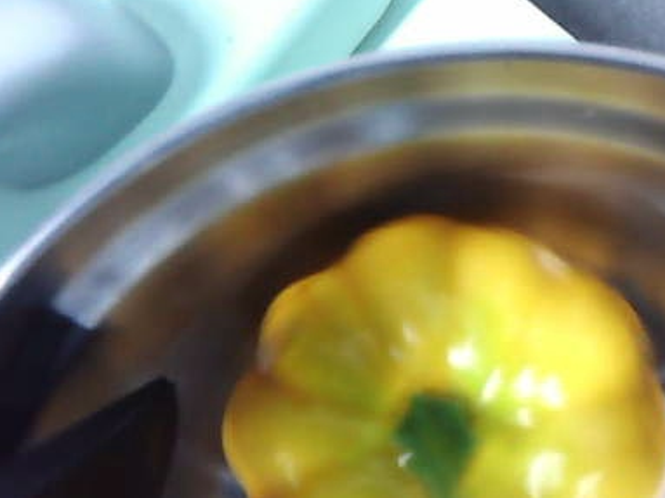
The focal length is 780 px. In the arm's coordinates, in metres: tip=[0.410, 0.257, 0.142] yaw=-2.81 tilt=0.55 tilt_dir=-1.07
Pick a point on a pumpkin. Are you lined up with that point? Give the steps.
Pumpkin: pixel (448, 431)
Going straight down, the gripper lands at: (450, 402)
Error right in the image ≈ 0.000 m
Error up in the image ≈ -0.004 m
Image right, in the arm's axes = (cos(yaw), sin(yaw)) = (cos(-2.81), sin(-2.81)) = (-0.946, -0.326)
Image up, in the arm's axes = (-sin(yaw), cos(yaw)) = (0.326, -0.946)
Move = error right × image right + error up × image up = 0.000 × (-0.946, -0.326) + (-0.004) × (0.326, -0.946) = (-0.001, 0.004) m
Target = tip + move = (0.410, 0.257) + (-0.001, 0.004) = (0.409, 0.261) m
Length of the move = √((-0.001)² + 0.004²) = 0.004 m
Lined up (within 0.02 m)? 0.004 < 0.02, so yes
